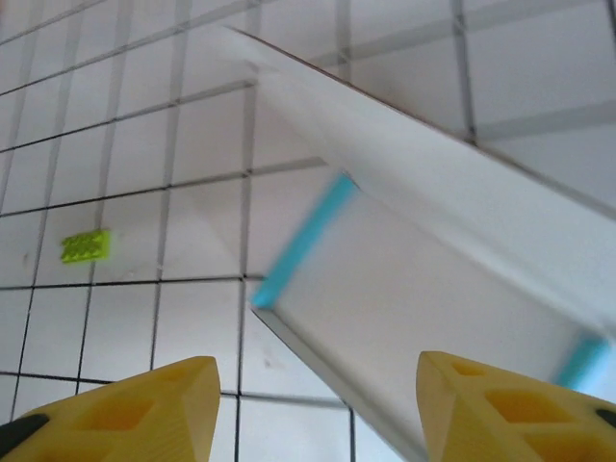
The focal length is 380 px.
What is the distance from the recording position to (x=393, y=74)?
12.97 inches

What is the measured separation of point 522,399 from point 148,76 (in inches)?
19.83

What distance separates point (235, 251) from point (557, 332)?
259mm

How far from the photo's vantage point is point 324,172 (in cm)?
33.5

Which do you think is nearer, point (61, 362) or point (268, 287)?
point (268, 287)

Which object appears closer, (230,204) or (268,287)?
(268,287)

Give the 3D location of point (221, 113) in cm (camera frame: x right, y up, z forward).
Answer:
(-9.0, 12.8, 39.8)

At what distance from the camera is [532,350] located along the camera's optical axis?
9.71 inches

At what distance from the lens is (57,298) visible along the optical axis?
436 millimetres

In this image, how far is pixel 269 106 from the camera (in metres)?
0.373

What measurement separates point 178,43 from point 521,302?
0.448m

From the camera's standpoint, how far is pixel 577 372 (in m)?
0.229

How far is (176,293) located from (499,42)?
1.171 ft

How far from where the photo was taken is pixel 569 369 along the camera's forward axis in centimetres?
23.5

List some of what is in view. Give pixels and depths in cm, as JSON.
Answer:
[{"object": "lime-green block", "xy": [85, 246], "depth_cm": 42.3}]

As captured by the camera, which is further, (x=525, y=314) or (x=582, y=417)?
(x=525, y=314)

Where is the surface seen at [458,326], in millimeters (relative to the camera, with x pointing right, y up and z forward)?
(106, -65, 267)

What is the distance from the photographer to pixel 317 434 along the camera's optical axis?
289mm
